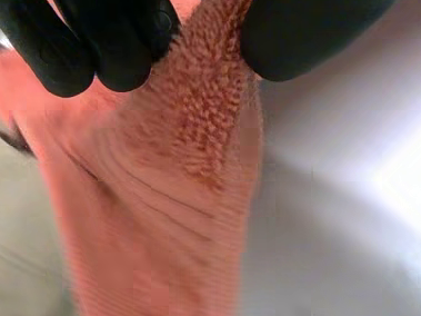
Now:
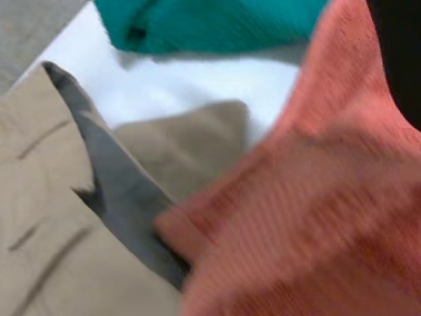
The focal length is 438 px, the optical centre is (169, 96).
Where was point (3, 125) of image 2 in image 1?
out of view
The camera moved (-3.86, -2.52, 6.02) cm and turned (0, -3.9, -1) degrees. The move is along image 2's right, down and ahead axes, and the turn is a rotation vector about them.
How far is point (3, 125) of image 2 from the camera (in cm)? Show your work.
Match in image 1: out of view, so can't triangulate
Depth: about 36.7 cm
